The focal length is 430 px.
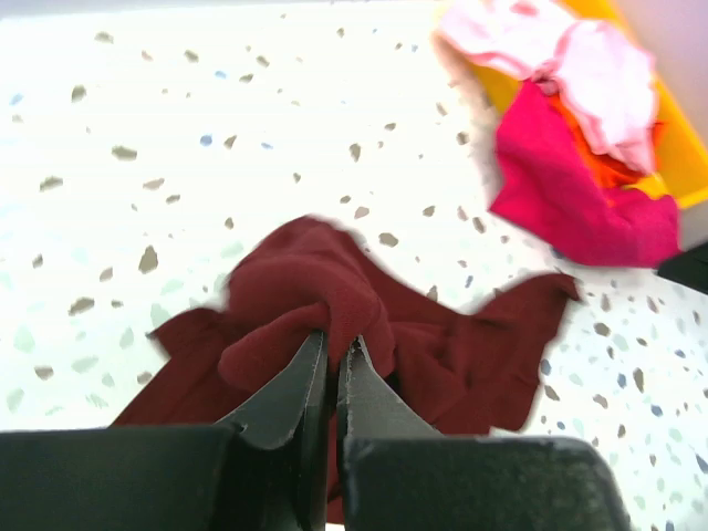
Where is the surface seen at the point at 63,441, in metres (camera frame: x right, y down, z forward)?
(-0.023, 0.013, 0.033)

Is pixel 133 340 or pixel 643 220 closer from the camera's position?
pixel 133 340

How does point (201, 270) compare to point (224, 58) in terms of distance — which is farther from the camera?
point (224, 58)

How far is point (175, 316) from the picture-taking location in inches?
13.34

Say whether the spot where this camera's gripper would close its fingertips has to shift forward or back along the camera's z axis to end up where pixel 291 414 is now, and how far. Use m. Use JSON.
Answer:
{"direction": "back", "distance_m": 0.070}

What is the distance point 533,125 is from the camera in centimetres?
45.5

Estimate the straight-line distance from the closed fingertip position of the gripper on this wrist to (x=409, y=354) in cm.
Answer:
23.1

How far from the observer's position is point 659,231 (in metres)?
0.459

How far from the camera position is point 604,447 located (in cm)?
43.1

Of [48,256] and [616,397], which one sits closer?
[48,256]

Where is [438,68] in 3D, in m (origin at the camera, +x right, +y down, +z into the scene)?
(0.097, -0.251, 0.536)

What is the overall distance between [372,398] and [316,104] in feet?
1.392

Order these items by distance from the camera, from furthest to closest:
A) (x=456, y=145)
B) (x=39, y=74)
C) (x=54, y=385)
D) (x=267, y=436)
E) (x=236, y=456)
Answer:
(x=456, y=145) → (x=39, y=74) → (x=54, y=385) → (x=267, y=436) → (x=236, y=456)

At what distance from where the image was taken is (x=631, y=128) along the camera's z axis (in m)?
0.486

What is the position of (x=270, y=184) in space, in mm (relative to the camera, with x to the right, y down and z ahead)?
(-86, -81, 409)

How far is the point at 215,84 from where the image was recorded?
0.426 metres

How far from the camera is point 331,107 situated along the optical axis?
0.462 metres

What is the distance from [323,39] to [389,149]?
0.508 feet

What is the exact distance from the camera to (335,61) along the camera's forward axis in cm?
48.6

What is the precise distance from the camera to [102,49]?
0.400 meters

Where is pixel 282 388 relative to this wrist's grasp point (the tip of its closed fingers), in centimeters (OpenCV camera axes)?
(-0.9, 0.1, -5.5)

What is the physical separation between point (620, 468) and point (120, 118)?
585mm

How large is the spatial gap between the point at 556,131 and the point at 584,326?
0.215m

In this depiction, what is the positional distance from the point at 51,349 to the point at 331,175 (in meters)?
0.277

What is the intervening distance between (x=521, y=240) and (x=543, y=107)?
0.475ft

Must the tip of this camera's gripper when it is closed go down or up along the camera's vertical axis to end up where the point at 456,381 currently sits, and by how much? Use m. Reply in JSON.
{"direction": "down", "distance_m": 0.073}

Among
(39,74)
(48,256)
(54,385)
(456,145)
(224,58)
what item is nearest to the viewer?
(54,385)
